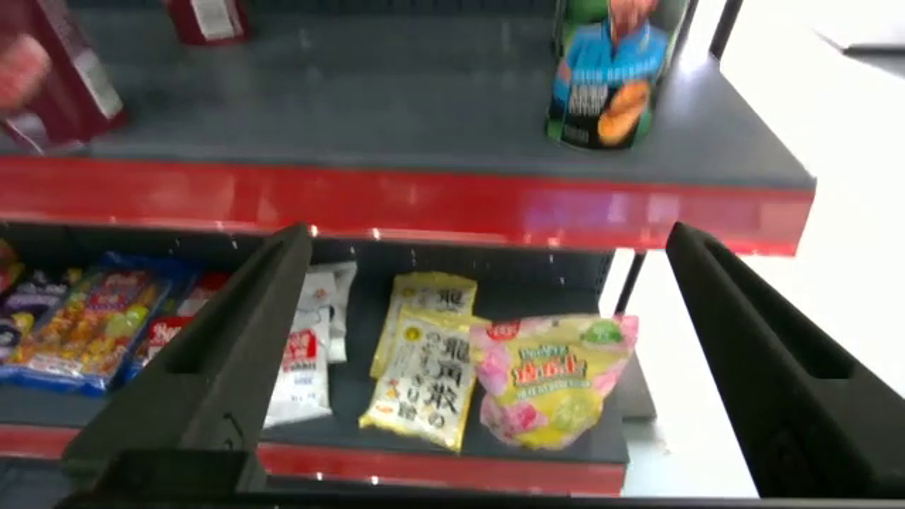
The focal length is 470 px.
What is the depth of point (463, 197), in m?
0.27
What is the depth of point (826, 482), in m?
0.07
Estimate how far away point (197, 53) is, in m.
0.42
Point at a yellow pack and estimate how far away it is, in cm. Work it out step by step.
Pixel: (426, 382)
Opposite edges: (386, 363), (472, 386)
Size in the image = √((472 − 386)² + (386 − 363)²) = 89 px
Real size ≈ 12.0 cm
Distance from the camera = focal length × real size / size in the image = 470 × 12.0 / 89 = 63.4 cm
